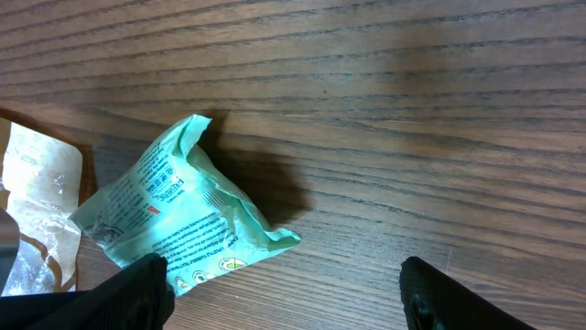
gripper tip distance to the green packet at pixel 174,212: 6.7 cm
